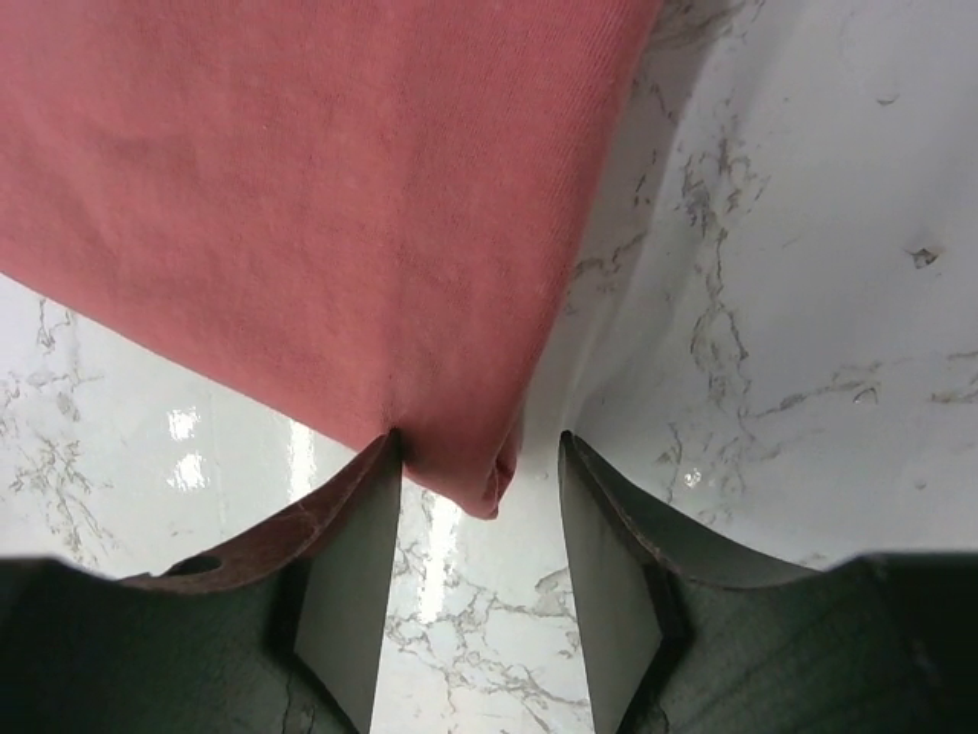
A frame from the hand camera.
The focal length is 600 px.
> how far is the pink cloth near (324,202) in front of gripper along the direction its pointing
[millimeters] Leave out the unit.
36
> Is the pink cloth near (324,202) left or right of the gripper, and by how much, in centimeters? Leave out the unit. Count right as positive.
-3.5
